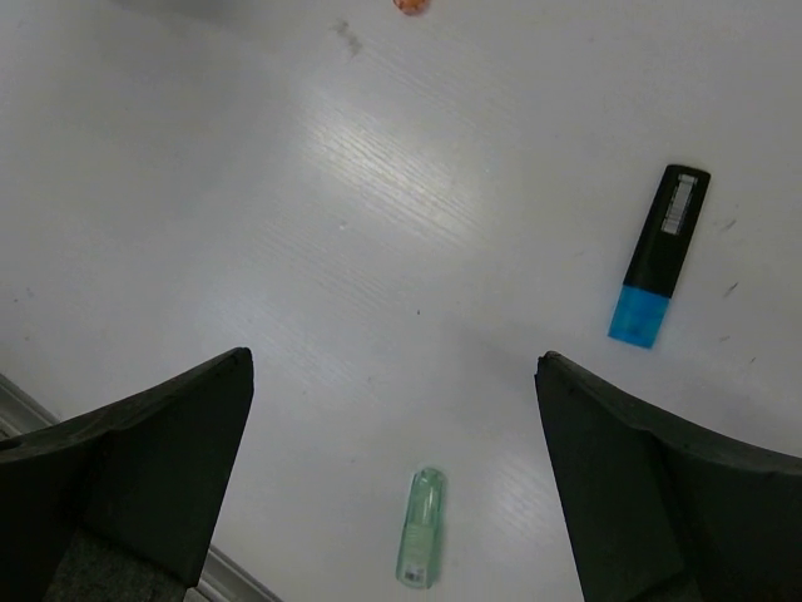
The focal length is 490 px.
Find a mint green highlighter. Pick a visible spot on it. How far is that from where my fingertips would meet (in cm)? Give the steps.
Where the fingertips would meet: pixel (392, 360), depth ≈ 14.9 cm
Mint green highlighter: pixel (416, 571), depth ≈ 33.5 cm
Forward = object depth - fingertip depth = 33.5 - 14.9 = 18.6 cm
Right of the fingertips ≈ 0.9 cm
Down from the fingertips ≈ 16.9 cm
Straight-line distance = √(forward² + right² + down²) = √(18.6² + 0.9² + 16.9²) = 25.1 cm
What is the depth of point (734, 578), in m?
0.062
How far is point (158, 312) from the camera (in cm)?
37.9
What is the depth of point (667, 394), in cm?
29.6
